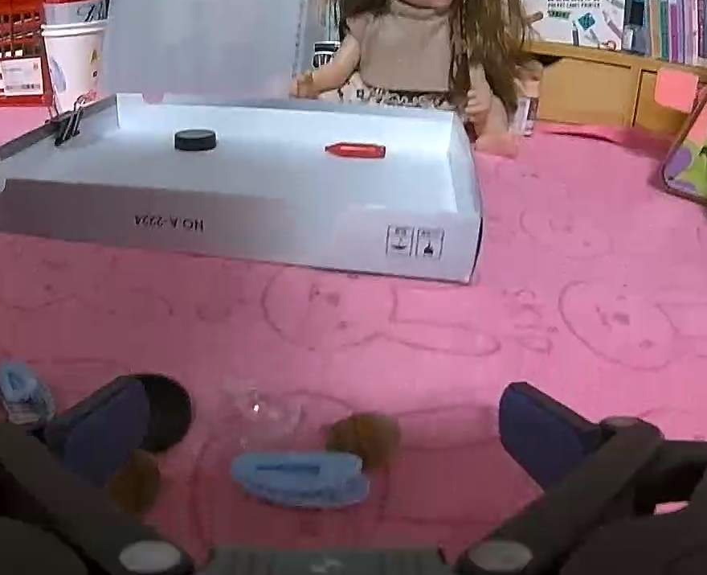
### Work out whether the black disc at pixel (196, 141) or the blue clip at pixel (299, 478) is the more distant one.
the black disc

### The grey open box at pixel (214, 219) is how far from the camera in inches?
11.0 inches

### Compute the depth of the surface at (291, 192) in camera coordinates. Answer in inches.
14.7 inches

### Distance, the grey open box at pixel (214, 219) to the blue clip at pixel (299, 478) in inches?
6.1 inches

